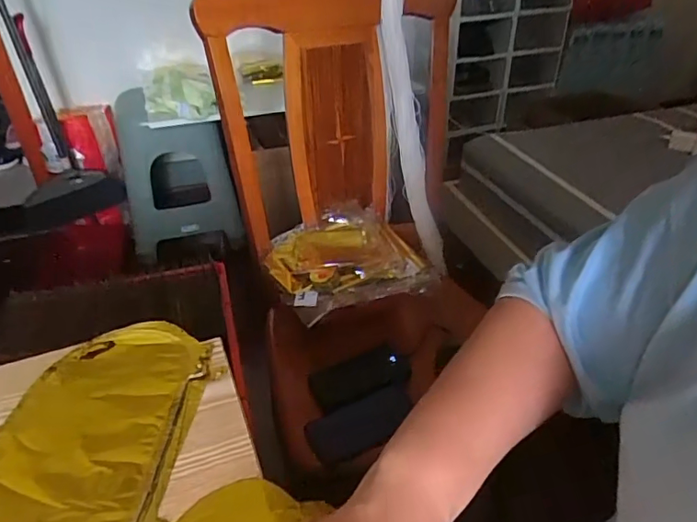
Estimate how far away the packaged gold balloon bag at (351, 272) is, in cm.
97.2
